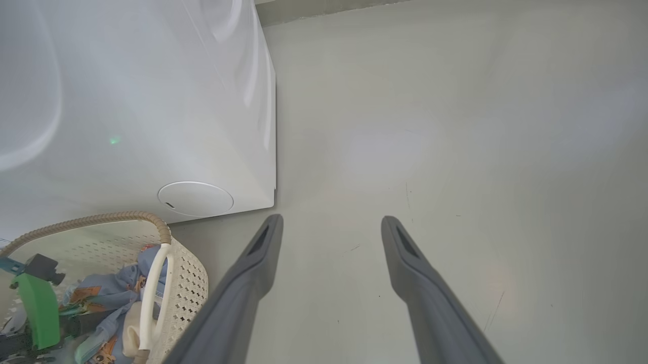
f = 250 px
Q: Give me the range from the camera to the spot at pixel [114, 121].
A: 241 mm.
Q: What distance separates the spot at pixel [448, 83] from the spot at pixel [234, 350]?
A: 634 mm.
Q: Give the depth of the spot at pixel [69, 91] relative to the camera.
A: 209 mm.
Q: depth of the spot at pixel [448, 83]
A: 551 mm.
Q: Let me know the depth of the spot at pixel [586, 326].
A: 289 mm.
